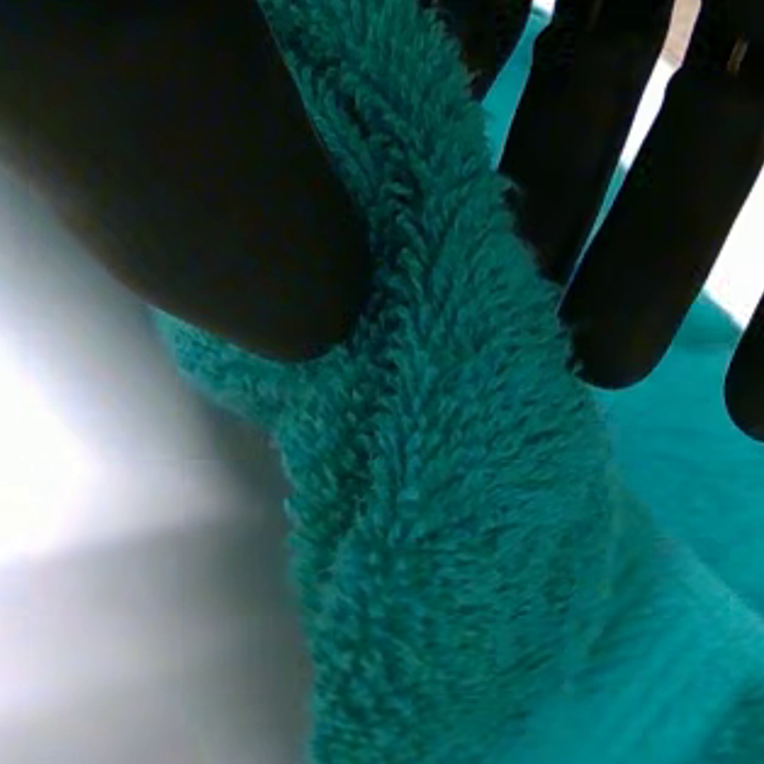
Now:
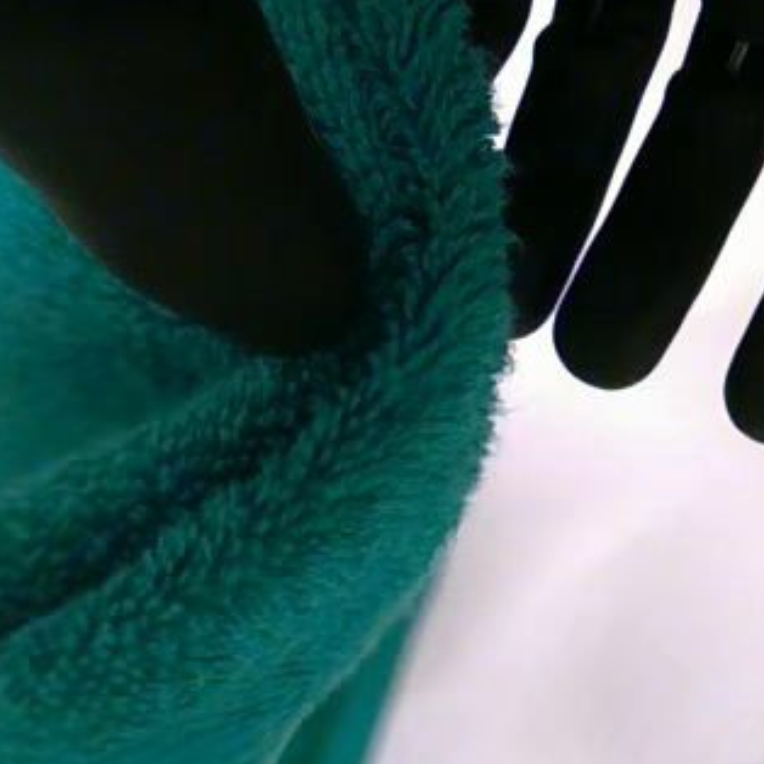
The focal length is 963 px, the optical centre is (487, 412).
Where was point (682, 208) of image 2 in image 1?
moved
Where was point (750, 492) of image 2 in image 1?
out of view
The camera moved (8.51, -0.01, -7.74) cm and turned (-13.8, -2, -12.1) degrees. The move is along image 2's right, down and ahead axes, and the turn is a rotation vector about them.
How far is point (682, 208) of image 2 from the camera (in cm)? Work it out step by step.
In image 1: it moved, so can't triangulate
Estimated depth ≈ 13.9 cm
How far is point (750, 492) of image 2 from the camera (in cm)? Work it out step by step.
In image 1: out of view, so can't triangulate
Estimated depth ≈ 43.9 cm
